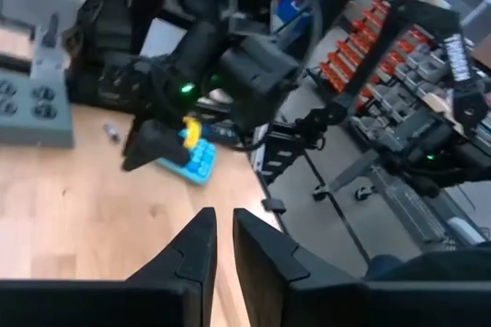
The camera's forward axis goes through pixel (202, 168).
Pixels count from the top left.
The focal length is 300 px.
Query: Provide the 3D position vector of the power strip in the camera's frame, axes x right, y down, z forward, in cm.
Result: [-27.4, -8.4, 40.2]
